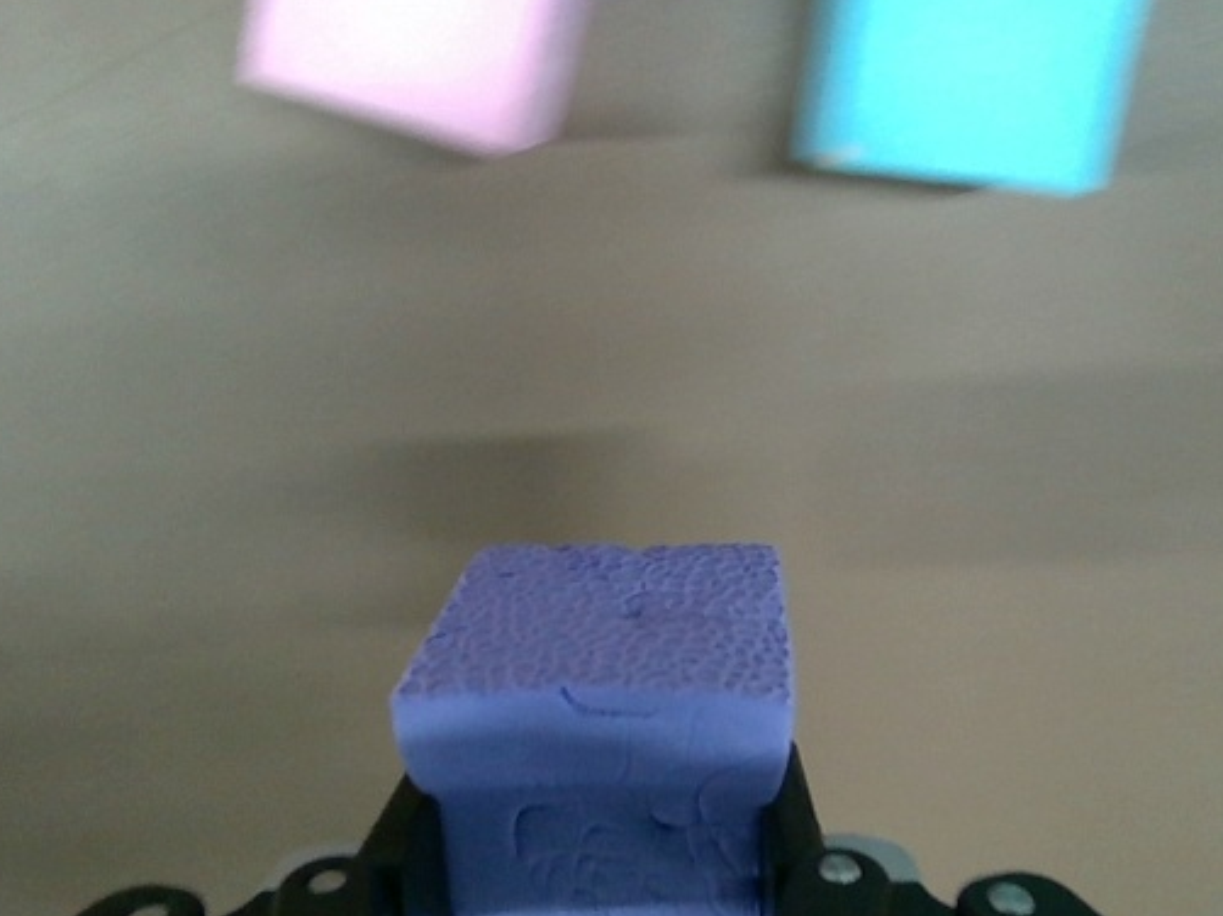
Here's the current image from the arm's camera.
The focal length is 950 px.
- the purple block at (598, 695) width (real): 55 mm
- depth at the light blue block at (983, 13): 203 mm
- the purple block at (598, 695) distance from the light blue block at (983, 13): 166 mm
